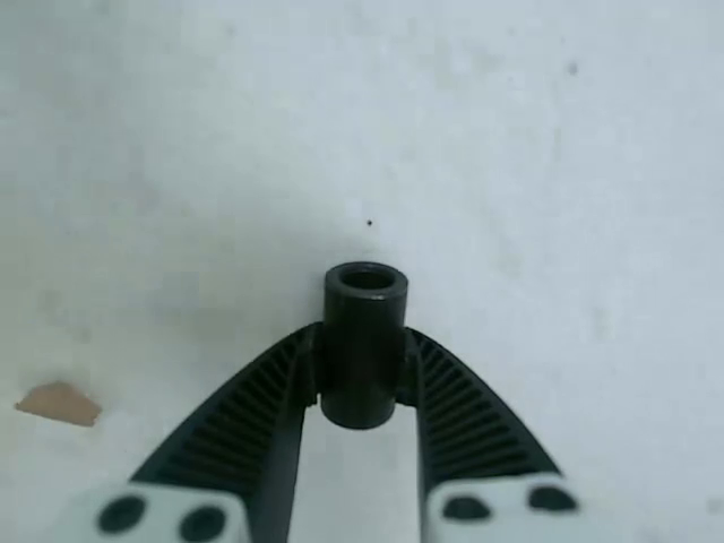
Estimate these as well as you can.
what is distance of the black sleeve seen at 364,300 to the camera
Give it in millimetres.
115mm.
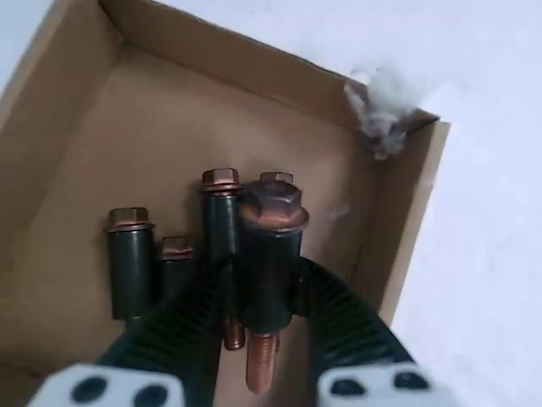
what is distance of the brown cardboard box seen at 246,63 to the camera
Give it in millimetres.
160mm.
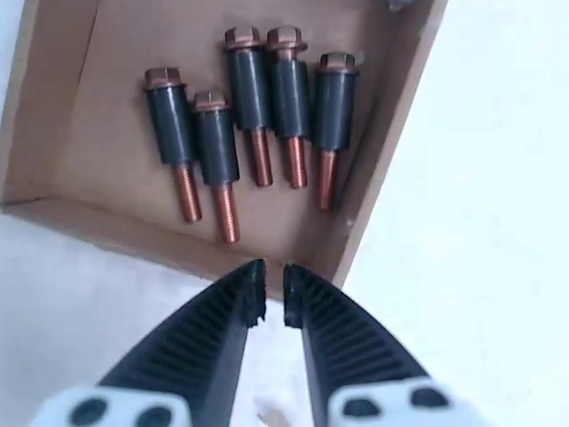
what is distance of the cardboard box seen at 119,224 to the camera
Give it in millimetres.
205mm.
